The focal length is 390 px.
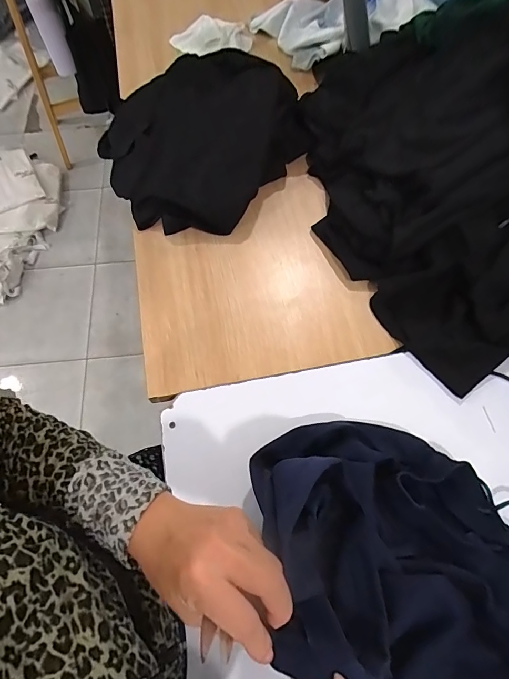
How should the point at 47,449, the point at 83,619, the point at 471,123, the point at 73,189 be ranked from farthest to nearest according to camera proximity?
1. the point at 73,189
2. the point at 471,123
3. the point at 47,449
4. the point at 83,619

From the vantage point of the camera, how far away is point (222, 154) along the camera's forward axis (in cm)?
66.5

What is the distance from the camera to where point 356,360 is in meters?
0.543

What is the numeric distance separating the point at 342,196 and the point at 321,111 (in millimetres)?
190

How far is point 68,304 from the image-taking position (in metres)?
1.432

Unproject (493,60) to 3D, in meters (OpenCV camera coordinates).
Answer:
(0.331, -0.388, 0.560)

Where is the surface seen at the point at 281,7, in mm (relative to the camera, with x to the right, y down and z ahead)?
(59, -740, 877)

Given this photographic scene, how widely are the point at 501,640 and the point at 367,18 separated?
0.999m

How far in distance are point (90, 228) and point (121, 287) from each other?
329 mm

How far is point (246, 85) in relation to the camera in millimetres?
666

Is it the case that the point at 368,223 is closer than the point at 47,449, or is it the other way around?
the point at 47,449

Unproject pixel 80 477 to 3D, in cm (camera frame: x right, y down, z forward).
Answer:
(-14.0, 11.1, 31.2)

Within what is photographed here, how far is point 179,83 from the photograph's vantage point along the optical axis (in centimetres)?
72.3

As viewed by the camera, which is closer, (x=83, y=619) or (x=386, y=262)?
(x=83, y=619)

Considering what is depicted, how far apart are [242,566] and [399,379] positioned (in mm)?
351

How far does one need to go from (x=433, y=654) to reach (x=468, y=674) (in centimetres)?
3.8

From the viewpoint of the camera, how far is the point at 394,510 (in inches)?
17.17

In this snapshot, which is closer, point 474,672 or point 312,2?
point 474,672

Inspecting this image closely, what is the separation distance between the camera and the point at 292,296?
59.4 centimetres

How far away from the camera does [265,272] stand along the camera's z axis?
2.023ft

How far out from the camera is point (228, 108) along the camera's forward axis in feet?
2.146

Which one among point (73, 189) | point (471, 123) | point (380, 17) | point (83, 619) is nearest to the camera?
point (83, 619)

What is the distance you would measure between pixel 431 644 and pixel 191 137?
0.721m
